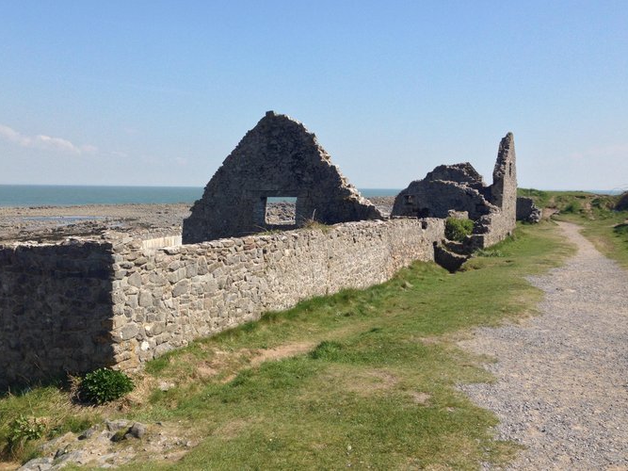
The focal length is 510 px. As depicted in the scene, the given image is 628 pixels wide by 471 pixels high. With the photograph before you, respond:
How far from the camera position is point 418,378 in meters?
8.49

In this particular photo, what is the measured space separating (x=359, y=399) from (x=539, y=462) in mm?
2684

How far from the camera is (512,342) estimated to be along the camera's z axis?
10480 millimetres

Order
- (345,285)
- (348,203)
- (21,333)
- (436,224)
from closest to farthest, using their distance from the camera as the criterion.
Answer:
(21,333)
(345,285)
(348,203)
(436,224)

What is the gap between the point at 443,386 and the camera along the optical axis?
803cm

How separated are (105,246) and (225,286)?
3017mm

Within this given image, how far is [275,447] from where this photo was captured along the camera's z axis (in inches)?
249

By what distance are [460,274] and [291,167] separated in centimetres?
766

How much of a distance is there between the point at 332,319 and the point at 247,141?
937 centimetres

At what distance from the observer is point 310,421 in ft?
23.2

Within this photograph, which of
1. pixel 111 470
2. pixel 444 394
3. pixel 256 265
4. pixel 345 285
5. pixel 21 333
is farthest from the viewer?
pixel 345 285

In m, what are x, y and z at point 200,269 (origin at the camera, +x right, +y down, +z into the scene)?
(-2.26, 0.68, 10.15)

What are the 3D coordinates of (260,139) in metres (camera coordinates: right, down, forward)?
(-2.05, -3.65, 19.52)

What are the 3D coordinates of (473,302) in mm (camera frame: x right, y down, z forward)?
(4309, 1822, 13895)

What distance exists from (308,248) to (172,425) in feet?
22.9

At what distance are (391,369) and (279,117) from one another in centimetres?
1254

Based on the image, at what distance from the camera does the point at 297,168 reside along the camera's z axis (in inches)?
753

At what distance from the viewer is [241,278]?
445 inches

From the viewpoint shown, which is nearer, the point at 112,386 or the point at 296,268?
the point at 112,386

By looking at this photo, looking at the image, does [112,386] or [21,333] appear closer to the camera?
[112,386]

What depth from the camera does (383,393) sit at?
25.9 ft

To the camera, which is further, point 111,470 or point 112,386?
point 112,386

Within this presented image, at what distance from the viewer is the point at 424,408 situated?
7202mm
